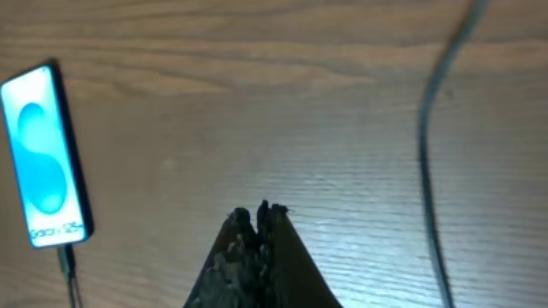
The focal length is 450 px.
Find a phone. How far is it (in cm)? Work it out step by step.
Position in the image: (49, 180)
Edges: (26, 70), (63, 244)
Size in pixels = √((63 - 26)² + (244 - 70)²) = 178 px
Real size ≈ 15.8 cm
Distance from the camera = focal length · real size / size in pixels = 450 · 15.8 / 178 = 39.9 cm
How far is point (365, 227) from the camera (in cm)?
28.1
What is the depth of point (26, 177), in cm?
40.4
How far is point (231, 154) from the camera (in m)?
0.322
